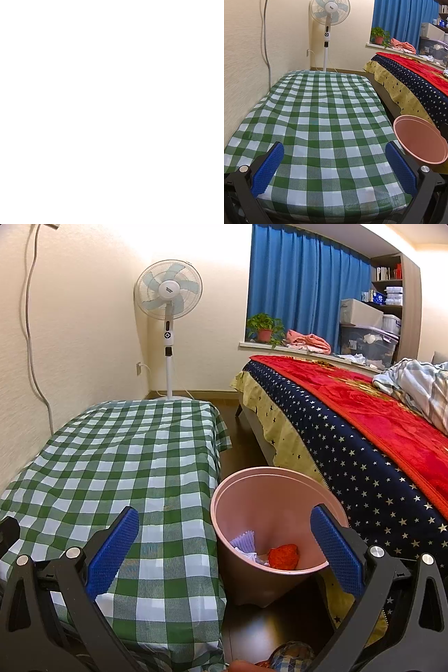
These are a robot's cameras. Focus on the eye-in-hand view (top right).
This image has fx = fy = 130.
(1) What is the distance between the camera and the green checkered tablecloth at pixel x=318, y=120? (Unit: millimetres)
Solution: About 376 mm from the camera.
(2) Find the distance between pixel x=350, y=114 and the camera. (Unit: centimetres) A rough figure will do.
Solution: I'd say 42 cm.
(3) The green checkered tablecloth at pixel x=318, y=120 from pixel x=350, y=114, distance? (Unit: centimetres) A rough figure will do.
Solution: It's about 11 cm.
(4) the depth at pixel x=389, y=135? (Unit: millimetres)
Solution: 332 mm or so.
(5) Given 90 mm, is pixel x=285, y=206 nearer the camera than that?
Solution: No
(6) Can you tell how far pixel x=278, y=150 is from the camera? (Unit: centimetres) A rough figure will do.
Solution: Approximately 10 cm.
